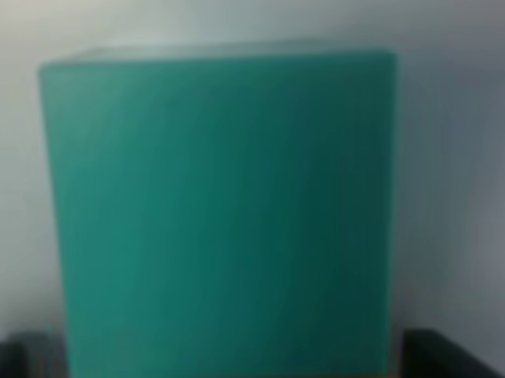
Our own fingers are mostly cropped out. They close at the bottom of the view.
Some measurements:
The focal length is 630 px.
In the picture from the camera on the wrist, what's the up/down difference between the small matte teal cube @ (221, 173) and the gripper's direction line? up: 4.7 centimeters
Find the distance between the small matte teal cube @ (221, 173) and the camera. 8.1 centimeters
